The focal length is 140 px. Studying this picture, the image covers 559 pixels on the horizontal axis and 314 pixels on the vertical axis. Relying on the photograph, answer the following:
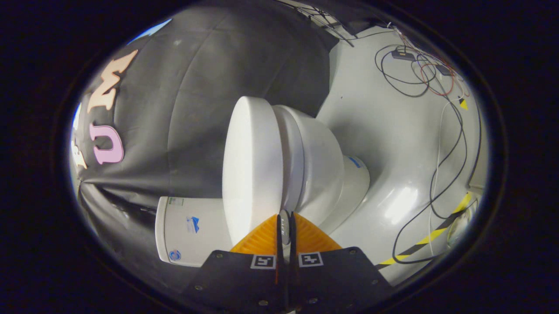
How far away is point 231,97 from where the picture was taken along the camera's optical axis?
0.537m

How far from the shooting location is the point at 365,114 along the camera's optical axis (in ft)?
1.743

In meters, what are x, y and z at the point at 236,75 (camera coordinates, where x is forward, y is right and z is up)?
(0.475, -0.200, 0.423)

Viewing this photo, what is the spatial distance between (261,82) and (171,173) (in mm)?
741

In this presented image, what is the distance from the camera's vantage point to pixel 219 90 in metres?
0.494

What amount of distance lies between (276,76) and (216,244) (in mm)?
809

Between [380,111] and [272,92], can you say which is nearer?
[380,111]

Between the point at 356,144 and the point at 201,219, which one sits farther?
the point at 356,144

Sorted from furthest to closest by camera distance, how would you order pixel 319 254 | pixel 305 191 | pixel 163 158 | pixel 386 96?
pixel 163 158
pixel 386 96
pixel 305 191
pixel 319 254

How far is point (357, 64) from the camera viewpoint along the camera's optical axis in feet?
1.716

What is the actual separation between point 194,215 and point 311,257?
0.540 meters

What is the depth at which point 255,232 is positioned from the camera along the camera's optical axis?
0.339 ft

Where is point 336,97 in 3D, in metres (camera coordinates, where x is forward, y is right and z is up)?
(0.675, 0.293, 0.410)

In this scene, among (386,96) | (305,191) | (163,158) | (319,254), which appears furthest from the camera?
(163,158)

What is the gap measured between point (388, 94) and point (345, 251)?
67.0cm

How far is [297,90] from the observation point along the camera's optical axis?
62.4 centimetres

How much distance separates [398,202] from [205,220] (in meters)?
0.702

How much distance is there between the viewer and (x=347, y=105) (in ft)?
2.018

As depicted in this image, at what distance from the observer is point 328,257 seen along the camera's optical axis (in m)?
0.062

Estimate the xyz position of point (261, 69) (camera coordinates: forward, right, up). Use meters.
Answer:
(0.491, -0.097, 0.468)

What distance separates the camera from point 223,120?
0.596 metres

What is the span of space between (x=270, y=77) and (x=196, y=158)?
0.593 m

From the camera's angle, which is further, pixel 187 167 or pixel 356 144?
pixel 187 167
